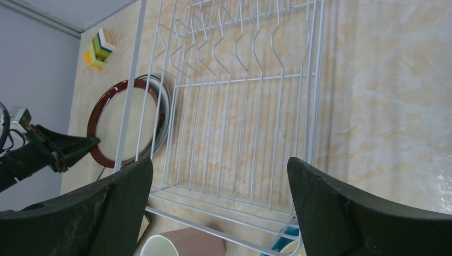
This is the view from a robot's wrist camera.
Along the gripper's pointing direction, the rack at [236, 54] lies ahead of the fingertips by 29.3 cm.
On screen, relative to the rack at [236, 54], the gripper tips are lower.
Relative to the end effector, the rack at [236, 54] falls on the right.
